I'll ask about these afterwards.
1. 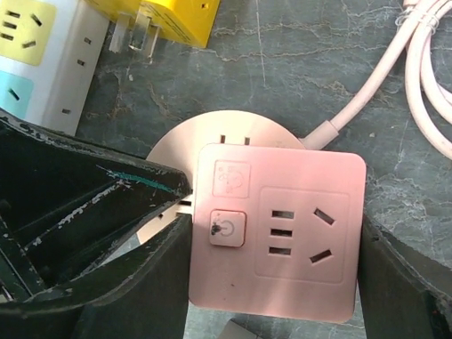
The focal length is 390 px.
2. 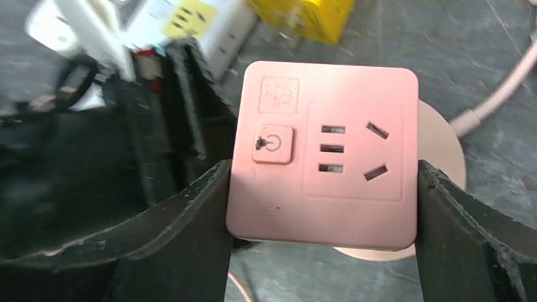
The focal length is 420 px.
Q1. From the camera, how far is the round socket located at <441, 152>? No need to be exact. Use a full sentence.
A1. The scene depth at the round socket located at <441, 152> is 237 millimetres.

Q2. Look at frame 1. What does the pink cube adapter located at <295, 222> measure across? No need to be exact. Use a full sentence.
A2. In reality, the pink cube adapter located at <295, 222> is 57 millimetres wide.

